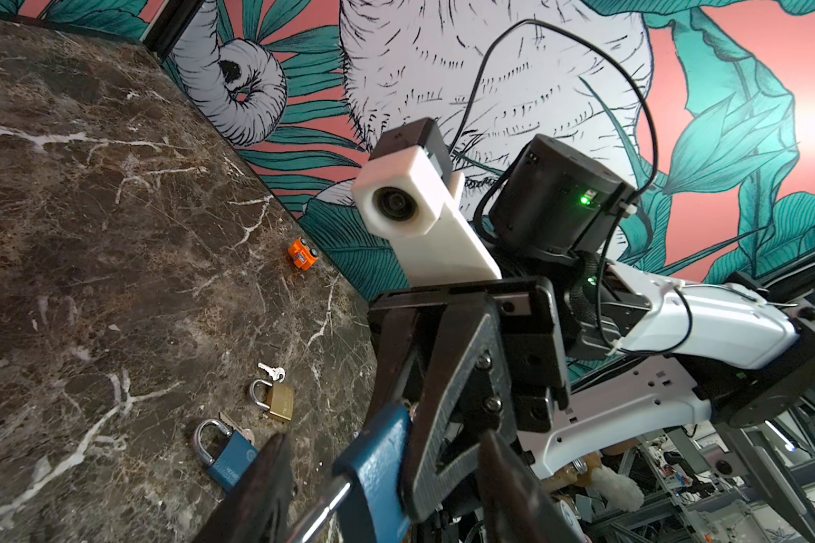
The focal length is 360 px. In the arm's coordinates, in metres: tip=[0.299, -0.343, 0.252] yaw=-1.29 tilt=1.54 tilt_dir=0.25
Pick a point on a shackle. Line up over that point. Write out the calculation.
Shackle: at (318, 518)
Where the gripper would land: (322, 490)
Error right in the image ~ 0.001 m
Error up in the image ~ -0.007 m
Image right, in the arm's axes = (cos(yaw), sin(yaw)) = (cos(-1.29), sin(-1.29)) = (0.277, -0.961)
Image up, in the arm's axes = (-sin(yaw), cos(yaw)) = (0.961, 0.277)
Move = error right * image right + error up * image up = 0.001 * (0.277, -0.961) + (-0.007) * (0.961, 0.277) = (-0.006, -0.003) m
Target = tip + move = (0.299, -0.343) + (-0.006, -0.003) = (0.293, -0.346) m
Distance to move = sqrt((-0.006)**2 + (-0.003)**2) = 0.007 m
Lined up before moving (within 0.02 m)? 0.007 < 0.02, so yes
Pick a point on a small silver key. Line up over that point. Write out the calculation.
Small silver key: at (272, 371)
Where the gripper would land: (322, 490)
Error right in the image ~ 0.070 m (measured in the arm's xy plane; from this camera angle, the point appears left of the landing spot)
Error up in the image ~ 0.226 m
Image right, in the arm's axes = (cos(yaw), sin(yaw)) = (cos(-1.29), sin(-1.29)) = (0.277, -0.961)
Image up, in the arm's axes = (-sin(yaw), cos(yaw)) = (0.961, 0.277)
Move = error right * image right + error up * image up = 0.070 * (0.277, -0.961) + 0.226 * (0.961, 0.277) = (0.237, -0.005) m
Target = tip + move = (0.299, -0.343) + (0.237, -0.005) = (0.536, -0.348) m
Distance to move = sqrt(0.237**2 + (-0.005)**2) = 0.237 m
Lined up before moving (within 0.02 m)? 0.237 >= 0.02, so no
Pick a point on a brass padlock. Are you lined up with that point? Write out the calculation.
Brass padlock: at (281, 402)
Where the gripper would land: (322, 490)
Error right in the image ~ 0.089 m (measured in the arm's xy plane; from this camera angle, the point appears left of the landing spot)
Error up in the image ~ 0.198 m
Image right, in the arm's axes = (cos(yaw), sin(yaw)) = (cos(-1.29), sin(-1.29)) = (0.277, -0.961)
Image up, in the arm's axes = (-sin(yaw), cos(yaw)) = (0.961, 0.277)
Move = error right * image right + error up * image up = 0.089 * (0.277, -0.961) + 0.198 * (0.961, 0.277) = (0.215, -0.031) m
Target = tip + move = (0.299, -0.343) + (0.215, -0.031) = (0.514, -0.374) m
Distance to move = sqrt(0.215**2 + (-0.031)**2) = 0.217 m
Lined up (within 0.02 m)? 0.217 >= 0.02, so no
